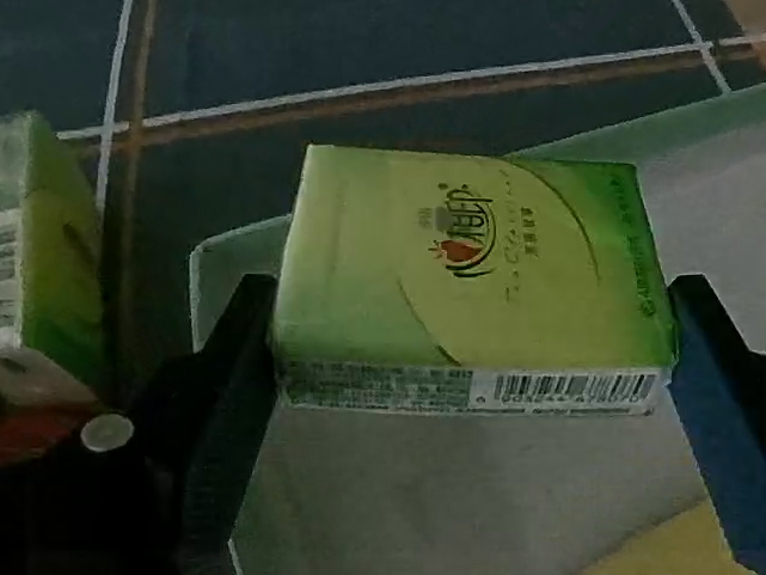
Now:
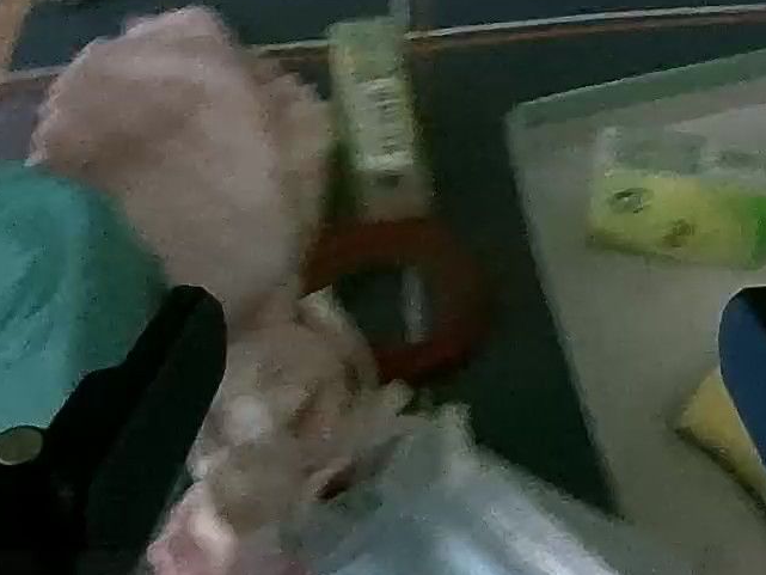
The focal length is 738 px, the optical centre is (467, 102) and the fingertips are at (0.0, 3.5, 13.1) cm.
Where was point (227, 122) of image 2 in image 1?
out of view
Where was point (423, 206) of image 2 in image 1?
[71, 388]
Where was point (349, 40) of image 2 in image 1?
out of view
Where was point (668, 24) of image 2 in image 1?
[490, 89]
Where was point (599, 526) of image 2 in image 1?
out of view
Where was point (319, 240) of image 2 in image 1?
out of view
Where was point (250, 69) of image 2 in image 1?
out of view
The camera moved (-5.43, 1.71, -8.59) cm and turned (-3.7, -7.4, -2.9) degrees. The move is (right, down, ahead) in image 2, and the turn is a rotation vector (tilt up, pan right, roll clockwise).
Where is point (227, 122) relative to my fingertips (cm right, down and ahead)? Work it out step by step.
In image 1: out of view, so can't triangulate
Depth ≈ 25.7 cm
Right of the camera ≈ -8.7 cm
Down from the camera ≈ 0.7 cm
From the fingertips = (right, down, depth) - fingertips = (-8.7, 0.7, 25.7) - (0.0, 3.5, 13.1) = (-8.7, -2.8, 12.6) cm
Would the fingertips close on that exact spot? no
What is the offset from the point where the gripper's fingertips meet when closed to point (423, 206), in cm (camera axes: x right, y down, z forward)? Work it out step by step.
In image 1: (71, 388)
Lens distortion: too large to triangulate
Depth ≈ 23.9 cm
Right of the camera = (x - centre x) * depth / focal length = (423 - 467) * 23.9 / 738 = -1.4 cm
Down from the camera = (y - centre y) * depth / focal length = (206 - 102) * 23.9 / 738 = 3.4 cm
From the fingertips = (right, down, depth) - fingertips = (-1.4, 3.4, 23.9) - (0.0, 3.5, 13.1) = (-1.4, -0.1, 10.8) cm
Would the fingertips close on that exact spot? no
